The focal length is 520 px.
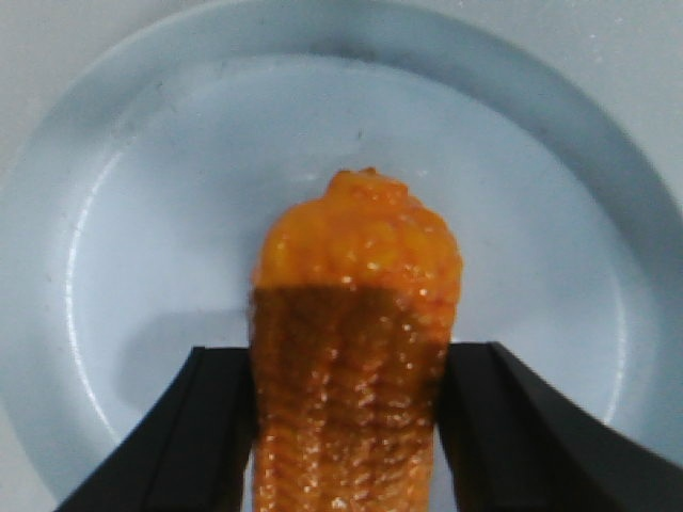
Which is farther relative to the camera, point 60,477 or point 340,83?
point 60,477

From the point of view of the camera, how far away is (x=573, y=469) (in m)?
0.074

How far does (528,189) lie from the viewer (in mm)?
133

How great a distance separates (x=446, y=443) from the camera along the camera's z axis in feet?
0.343

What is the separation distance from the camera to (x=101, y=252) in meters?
0.150

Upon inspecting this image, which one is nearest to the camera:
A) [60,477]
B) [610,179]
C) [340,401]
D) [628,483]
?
[628,483]

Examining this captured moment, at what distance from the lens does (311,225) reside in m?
0.101

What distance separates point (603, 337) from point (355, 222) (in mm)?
84

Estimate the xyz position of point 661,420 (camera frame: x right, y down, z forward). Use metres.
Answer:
(0.084, 0.046, 0.137)

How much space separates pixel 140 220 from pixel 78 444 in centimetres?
7.1

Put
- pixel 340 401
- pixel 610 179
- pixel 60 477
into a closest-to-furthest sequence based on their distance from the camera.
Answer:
1. pixel 340 401
2. pixel 610 179
3. pixel 60 477

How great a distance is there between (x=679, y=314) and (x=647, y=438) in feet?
0.124

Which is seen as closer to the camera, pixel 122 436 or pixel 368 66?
pixel 368 66

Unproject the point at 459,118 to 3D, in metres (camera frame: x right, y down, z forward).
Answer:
(0.030, -0.031, 0.130)

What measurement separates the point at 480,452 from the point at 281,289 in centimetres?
4.5

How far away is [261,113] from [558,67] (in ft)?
0.238

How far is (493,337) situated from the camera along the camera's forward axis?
5.71 inches

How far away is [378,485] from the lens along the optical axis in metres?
0.107

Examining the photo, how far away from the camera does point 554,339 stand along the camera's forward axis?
5.63 inches

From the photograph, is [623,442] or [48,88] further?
[48,88]

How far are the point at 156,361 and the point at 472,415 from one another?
0.103 meters

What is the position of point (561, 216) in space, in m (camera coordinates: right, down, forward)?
(0.057, -0.007, 0.133)

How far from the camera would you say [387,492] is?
10.8cm
